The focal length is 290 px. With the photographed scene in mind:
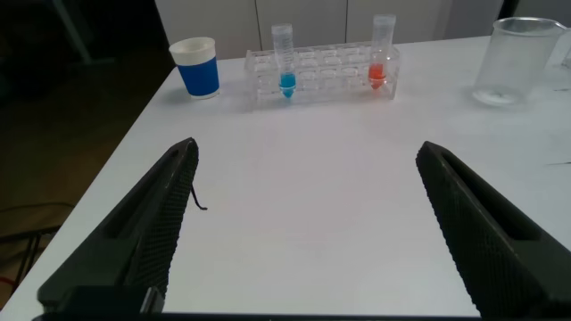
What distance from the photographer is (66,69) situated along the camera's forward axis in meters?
2.797

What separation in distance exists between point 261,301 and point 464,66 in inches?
21.63

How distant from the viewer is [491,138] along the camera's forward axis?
0.375 metres

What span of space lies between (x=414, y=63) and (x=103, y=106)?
7.556 feet

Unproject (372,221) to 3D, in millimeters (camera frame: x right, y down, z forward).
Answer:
(94, 63, 293)

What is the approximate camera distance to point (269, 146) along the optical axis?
15.87 inches

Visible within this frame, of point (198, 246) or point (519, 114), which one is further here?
point (519, 114)

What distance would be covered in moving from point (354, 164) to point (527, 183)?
0.186 m

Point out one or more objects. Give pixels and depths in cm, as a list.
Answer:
- blue-pigment tube (285, 61): 45.5 cm
- red-pigment tube (380, 54): 44.4 cm

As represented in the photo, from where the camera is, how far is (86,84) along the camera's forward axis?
253.3 centimetres

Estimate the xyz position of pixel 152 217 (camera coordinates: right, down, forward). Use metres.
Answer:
(-0.036, 0.016, 0.080)

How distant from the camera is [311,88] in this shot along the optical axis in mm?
467

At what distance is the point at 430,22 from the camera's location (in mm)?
1056

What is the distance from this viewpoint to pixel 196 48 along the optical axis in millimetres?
514

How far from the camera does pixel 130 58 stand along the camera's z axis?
9.527 feet

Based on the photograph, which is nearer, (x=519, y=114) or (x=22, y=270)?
(x=519, y=114)

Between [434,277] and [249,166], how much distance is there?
0.772 feet

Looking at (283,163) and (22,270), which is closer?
(283,163)
